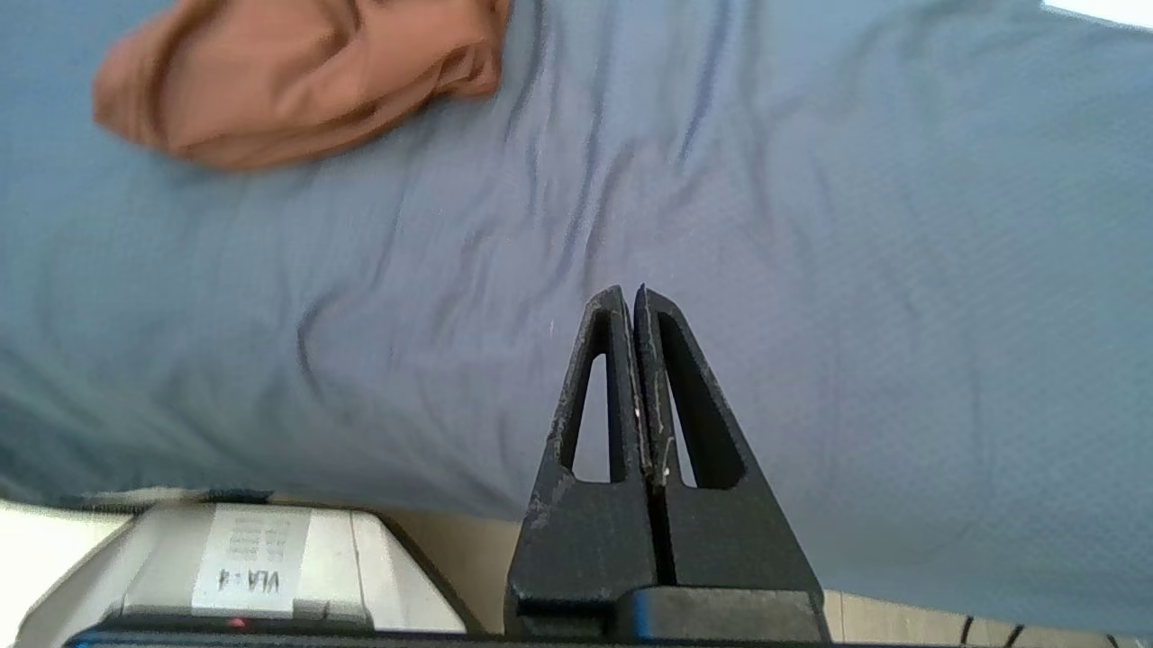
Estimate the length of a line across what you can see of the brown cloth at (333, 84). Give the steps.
Physical size ≈ 23.5 cm
Edges: (94, 84), (497, 84)
Size in pixels = 497 − 94 = 403 px
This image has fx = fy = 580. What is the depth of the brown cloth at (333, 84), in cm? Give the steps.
Depth = focal length × physical size / size in pixels = 580 × 23.5 / 403 = 33.8 cm
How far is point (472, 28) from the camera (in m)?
0.356
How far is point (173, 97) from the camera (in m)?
0.344
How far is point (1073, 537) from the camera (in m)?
0.306
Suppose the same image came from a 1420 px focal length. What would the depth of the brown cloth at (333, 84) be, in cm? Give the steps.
Depth = focal length × physical size / size in pixels = 1420 × 23.5 / 403 = 82.8 cm
